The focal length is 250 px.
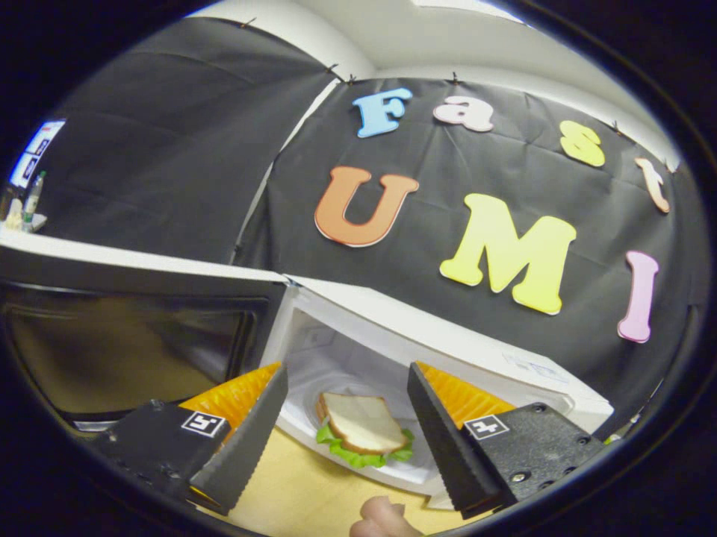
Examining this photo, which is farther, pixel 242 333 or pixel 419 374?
pixel 242 333

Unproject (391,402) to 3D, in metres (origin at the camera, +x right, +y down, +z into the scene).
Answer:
(0.065, 0.276, 0.371)

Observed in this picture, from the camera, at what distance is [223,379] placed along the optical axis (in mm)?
218

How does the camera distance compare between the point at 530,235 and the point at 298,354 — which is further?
the point at 530,235

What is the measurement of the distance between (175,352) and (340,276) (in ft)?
1.724

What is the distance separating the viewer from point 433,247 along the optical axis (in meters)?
0.594

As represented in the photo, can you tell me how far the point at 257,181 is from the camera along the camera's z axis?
0.840 meters

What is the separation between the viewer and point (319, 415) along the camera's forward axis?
0.274 m

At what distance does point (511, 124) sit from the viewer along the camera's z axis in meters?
0.553

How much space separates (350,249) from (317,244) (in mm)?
105

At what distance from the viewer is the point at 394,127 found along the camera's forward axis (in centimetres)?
70.0

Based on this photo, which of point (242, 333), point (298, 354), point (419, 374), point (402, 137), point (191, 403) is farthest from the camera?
point (402, 137)

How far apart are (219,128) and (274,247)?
2.228 ft

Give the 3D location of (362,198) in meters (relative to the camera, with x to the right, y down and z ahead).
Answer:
(0.014, -0.232, 0.676)

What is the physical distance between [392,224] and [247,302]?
0.505 m

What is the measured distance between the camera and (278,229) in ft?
2.391

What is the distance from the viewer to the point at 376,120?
714 millimetres
